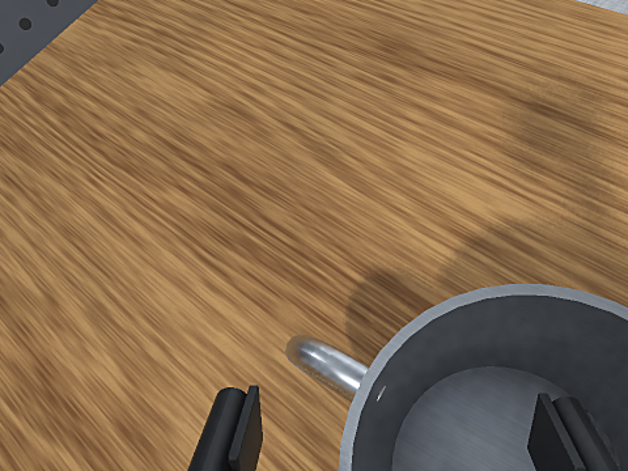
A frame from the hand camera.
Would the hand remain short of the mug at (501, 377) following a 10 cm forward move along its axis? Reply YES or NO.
NO
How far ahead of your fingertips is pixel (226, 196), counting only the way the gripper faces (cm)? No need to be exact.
16 cm
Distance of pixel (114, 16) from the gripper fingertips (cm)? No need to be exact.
38 cm
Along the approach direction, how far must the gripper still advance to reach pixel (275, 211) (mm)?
152 mm
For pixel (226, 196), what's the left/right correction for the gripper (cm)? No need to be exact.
left 8 cm
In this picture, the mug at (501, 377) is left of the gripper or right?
right
